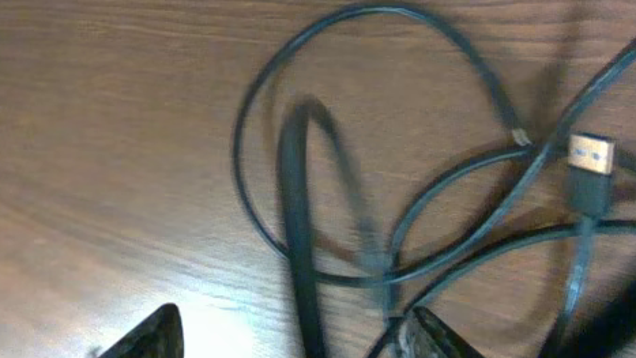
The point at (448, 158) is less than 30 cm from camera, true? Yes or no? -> yes
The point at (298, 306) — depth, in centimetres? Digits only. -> 25.4
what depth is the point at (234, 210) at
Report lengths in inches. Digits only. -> 10.7
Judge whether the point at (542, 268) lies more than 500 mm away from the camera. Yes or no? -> no
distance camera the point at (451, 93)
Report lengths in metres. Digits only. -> 0.210
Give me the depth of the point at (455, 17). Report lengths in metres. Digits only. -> 0.207
